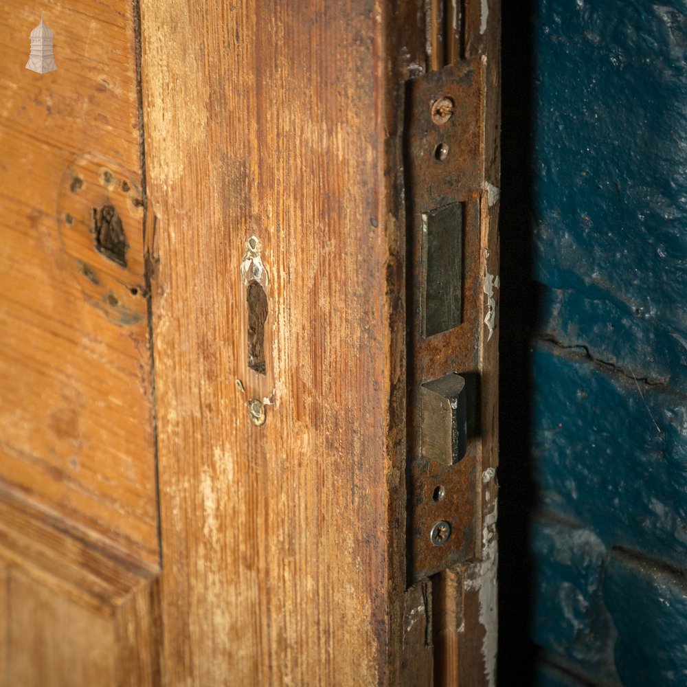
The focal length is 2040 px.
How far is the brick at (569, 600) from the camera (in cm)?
74.1
